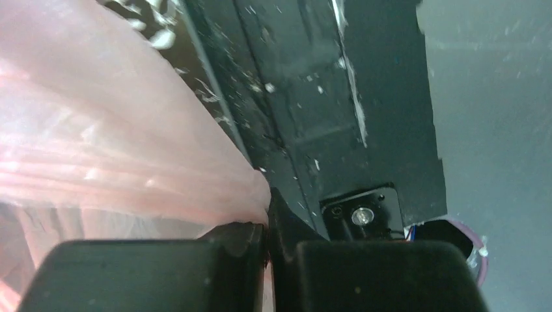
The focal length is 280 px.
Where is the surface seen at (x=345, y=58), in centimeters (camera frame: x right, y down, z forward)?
(5.3, -7.1, 19.9)

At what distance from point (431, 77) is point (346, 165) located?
0.302ft

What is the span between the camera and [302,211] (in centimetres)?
26.5

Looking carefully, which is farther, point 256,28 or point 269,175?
point 269,175

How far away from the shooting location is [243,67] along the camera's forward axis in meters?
0.204

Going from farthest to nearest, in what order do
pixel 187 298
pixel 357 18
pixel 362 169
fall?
pixel 362 169 > pixel 357 18 > pixel 187 298

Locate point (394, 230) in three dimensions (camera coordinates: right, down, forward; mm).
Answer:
(122, 71, 277)

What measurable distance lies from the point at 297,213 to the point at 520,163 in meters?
0.201

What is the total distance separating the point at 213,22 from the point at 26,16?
0.119 meters

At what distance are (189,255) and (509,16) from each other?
0.258 metres

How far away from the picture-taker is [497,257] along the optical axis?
0.296 metres

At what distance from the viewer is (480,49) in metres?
0.199

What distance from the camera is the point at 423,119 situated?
0.727 ft

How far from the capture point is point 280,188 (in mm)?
252

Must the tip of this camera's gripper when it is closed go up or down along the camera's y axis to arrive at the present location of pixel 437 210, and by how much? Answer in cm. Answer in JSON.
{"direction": "down", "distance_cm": 3.2}

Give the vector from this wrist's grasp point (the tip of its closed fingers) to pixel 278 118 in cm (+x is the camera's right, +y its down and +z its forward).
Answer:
(0.8, -4.9, 7.3)

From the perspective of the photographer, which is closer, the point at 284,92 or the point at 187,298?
the point at 187,298

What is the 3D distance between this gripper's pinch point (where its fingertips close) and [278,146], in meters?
0.089

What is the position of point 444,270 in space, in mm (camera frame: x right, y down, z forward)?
(20, 13, 31)

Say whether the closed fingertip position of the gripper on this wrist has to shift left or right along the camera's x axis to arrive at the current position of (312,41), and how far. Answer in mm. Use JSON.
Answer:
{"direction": "right", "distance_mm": 32}

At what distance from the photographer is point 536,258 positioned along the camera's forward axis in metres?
0.298

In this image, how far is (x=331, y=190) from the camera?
25.4 centimetres

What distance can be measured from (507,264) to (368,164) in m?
0.215

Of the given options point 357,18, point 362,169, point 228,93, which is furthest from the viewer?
point 362,169

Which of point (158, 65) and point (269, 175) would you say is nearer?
point (158, 65)

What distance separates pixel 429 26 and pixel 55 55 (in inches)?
10.14

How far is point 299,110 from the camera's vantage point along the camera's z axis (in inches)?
8.64
